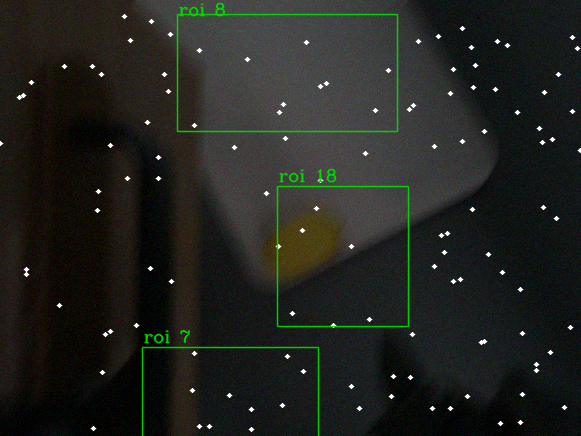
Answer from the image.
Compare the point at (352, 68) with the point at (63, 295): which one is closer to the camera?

The point at (63, 295).

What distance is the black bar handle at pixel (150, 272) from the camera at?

11.0 cm.

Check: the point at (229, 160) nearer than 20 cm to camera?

No.

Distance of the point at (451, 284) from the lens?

34.6 cm.

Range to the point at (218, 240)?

39.3 cm.

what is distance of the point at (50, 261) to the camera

11.3 cm.

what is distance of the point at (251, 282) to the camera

38.6 cm.

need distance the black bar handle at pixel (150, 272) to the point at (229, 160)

28.8 cm.

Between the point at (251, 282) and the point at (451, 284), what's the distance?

20.8 cm.

